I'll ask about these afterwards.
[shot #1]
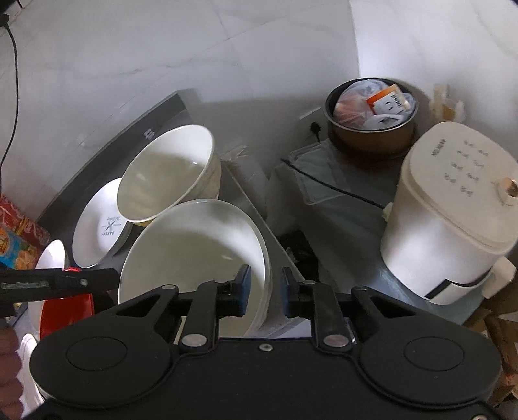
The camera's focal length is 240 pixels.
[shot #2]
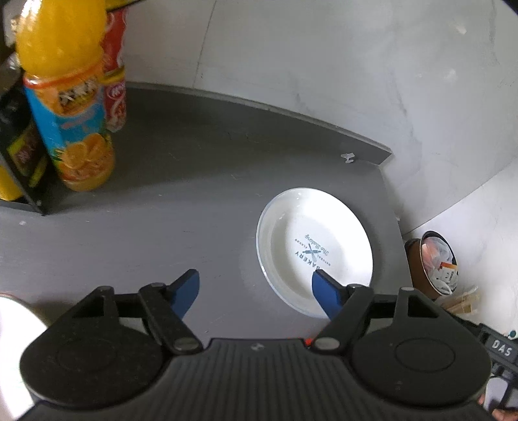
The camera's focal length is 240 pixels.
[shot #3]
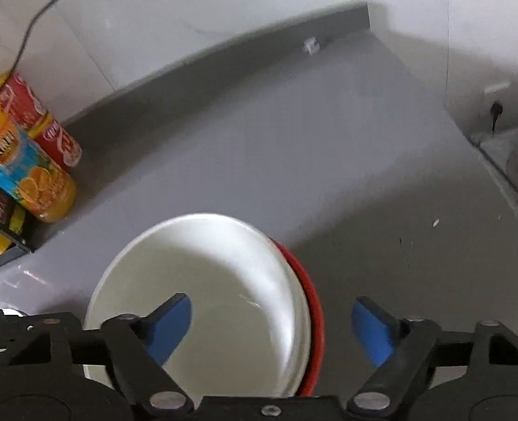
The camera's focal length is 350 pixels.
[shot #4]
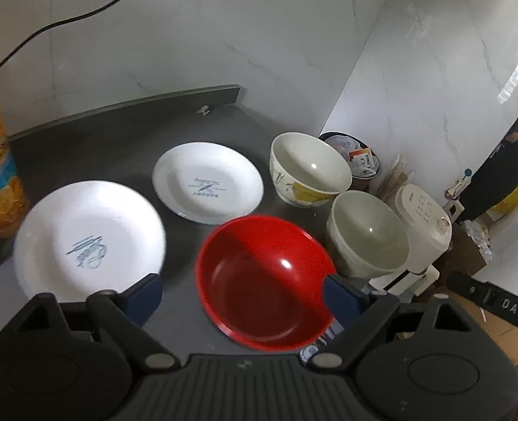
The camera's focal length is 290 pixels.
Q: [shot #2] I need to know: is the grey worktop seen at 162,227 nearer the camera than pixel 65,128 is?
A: no
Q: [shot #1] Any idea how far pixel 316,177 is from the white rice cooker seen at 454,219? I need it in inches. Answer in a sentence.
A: The estimated distance from the white rice cooker seen at 454,219 to pixel 316,177 is 16.1 in.
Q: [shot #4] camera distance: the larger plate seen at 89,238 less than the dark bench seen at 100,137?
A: yes
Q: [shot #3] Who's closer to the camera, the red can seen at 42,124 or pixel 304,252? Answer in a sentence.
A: Of the two, the red can seen at 42,124 and pixel 304,252, the one nearest the camera is pixel 304,252.
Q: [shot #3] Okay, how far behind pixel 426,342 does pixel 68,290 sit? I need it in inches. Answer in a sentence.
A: Measured from the camera, pixel 68,290 sits behind pixel 426,342 by 12.5 in.
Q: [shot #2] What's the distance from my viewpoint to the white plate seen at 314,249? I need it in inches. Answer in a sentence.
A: The estimated depth of the white plate seen at 314,249 from the camera is 13.2 in.
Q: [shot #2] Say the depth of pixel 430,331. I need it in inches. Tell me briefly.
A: The range from the camera to pixel 430,331 is 2.2 in.
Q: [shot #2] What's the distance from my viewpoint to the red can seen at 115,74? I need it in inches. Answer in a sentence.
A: The red can seen at 115,74 lies at roughly 9.3 in from the camera.
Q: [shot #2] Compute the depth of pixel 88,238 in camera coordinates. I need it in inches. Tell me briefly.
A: The distance between the lens and pixel 88,238 is 9.5 in.
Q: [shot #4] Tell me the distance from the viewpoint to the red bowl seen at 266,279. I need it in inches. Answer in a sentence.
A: The camera is separated from the red bowl seen at 266,279 by 15.1 in.
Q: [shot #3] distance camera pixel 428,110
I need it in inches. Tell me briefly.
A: Pixel 428,110 sits 14.3 in from the camera.
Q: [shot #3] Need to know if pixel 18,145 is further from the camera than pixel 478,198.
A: yes
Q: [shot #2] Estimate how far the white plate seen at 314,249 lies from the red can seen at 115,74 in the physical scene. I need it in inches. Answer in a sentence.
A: The real-world distance between the red can seen at 115,74 and the white plate seen at 314,249 is approximately 14.7 in.
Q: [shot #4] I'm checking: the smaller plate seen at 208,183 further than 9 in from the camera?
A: yes
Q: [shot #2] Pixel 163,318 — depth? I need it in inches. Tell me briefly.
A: The range from the camera to pixel 163,318 is 2.8 in.
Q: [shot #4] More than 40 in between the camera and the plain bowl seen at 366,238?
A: no
